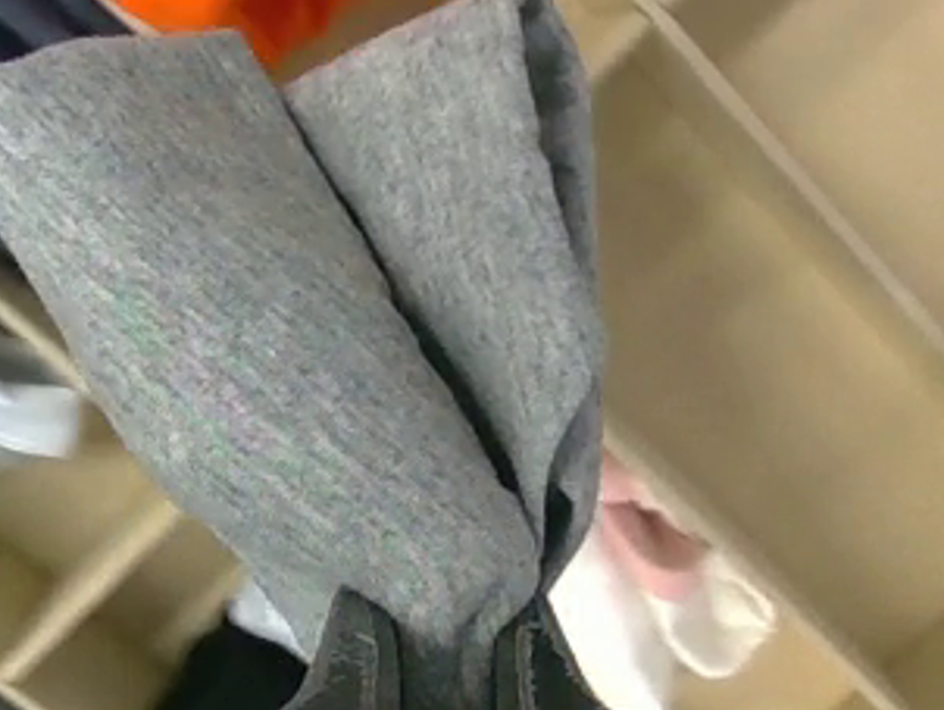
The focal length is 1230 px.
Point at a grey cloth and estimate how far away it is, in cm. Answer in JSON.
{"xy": [323, 286], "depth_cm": 13.8}
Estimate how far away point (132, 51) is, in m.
0.145
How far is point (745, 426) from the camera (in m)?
0.278
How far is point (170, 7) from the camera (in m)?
0.193
